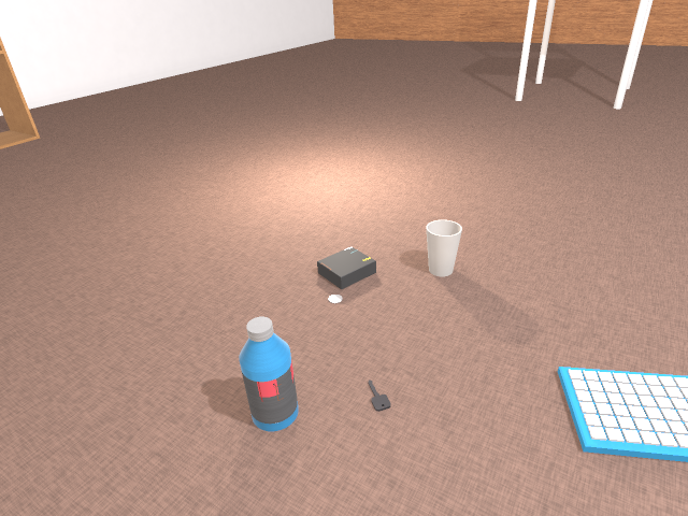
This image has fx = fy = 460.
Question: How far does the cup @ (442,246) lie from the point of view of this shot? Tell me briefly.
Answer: Looks like 0.832 metres.

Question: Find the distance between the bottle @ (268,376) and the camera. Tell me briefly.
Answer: It's roughly 0.543 metres from the lens.

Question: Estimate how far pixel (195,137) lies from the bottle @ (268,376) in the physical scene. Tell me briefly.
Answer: approx 1.429 metres

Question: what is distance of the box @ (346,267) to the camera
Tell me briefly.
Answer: It's 0.866 metres away.

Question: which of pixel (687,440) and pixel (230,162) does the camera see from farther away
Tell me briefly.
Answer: Pixel (230,162) is the more distant one.

